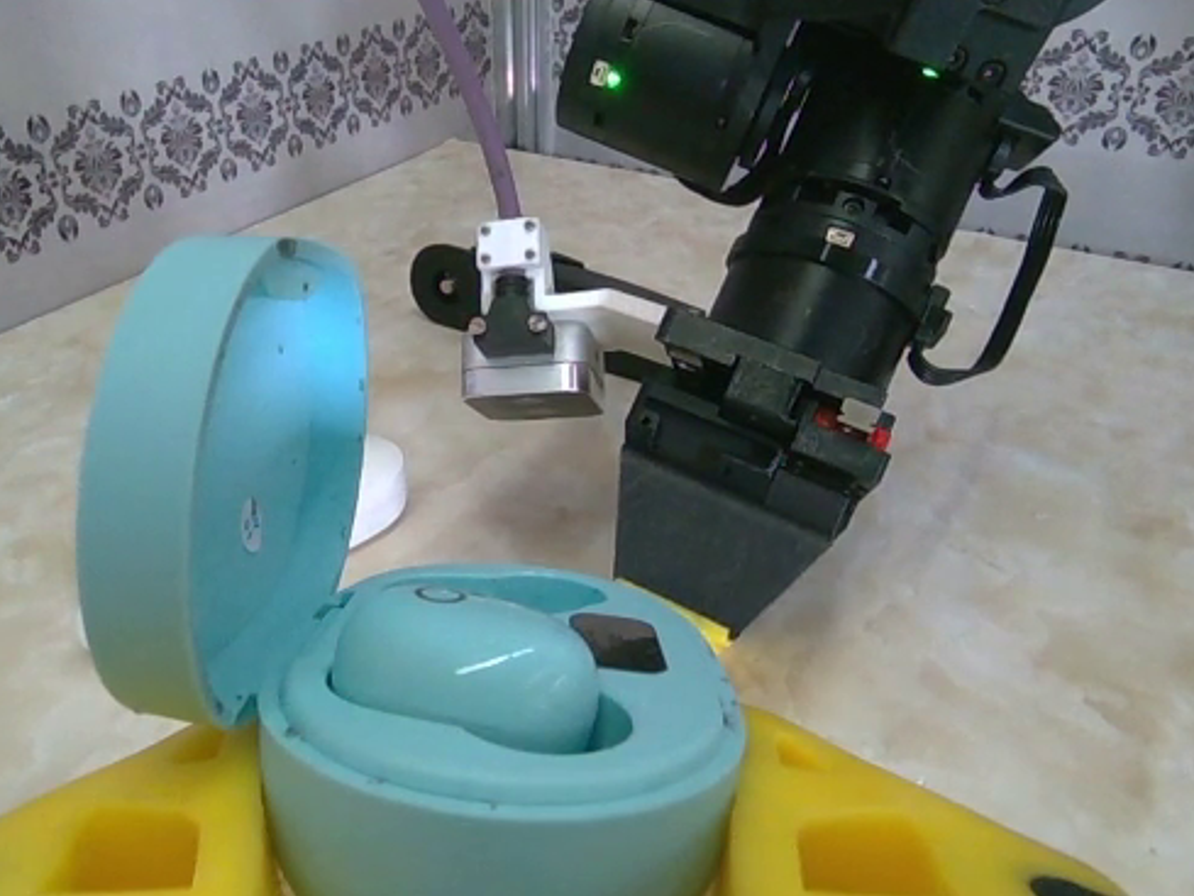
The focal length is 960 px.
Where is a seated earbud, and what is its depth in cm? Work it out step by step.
Position in the image: (457, 670)
Edges: (343, 627), (597, 699)
Span in the image = sqrt((597 - 343)**2 + (699 - 627)**2) = 264 px
Physical span ~ 2.1 cm
Depth = focal length * physical span / span in the image = 960 * 2.1 / 264 = 7.6 cm
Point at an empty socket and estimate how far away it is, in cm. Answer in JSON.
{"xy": [565, 594], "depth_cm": 10.6}
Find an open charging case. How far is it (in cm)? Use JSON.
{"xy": [506, 841], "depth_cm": 6.1}
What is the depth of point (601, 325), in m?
0.29
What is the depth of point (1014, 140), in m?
0.28
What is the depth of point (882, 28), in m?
0.25
